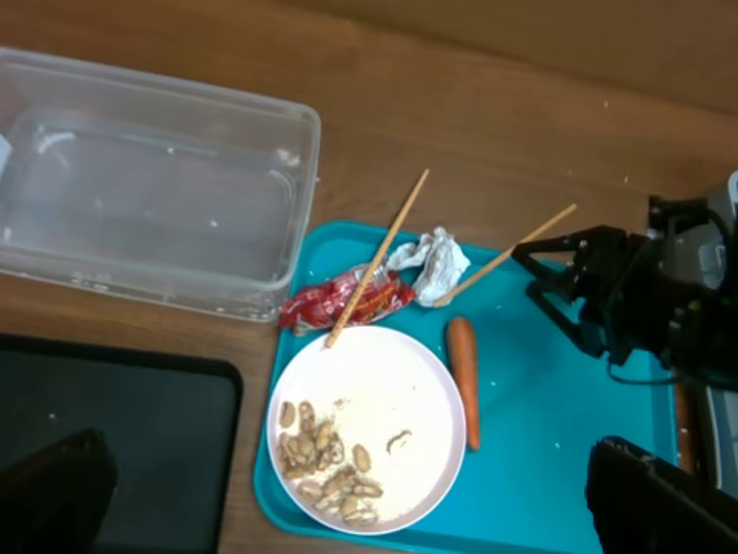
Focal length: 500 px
(1) Which would be the incorrect pick if the instruction was 'take the one on the right in this view', the red wrapper @ (311, 310) or the white tissue @ (437, 253)?
Solution: the red wrapper
(2) Cutting away the image from the top down, is the white tissue @ (437, 253) gone before the carrot @ (462, 339)?
Solution: yes
(3) From this camera angle, which side of the white tissue @ (437, 253) should you avoid searching to find the red wrapper @ (311, 310): right or left?
Solution: right
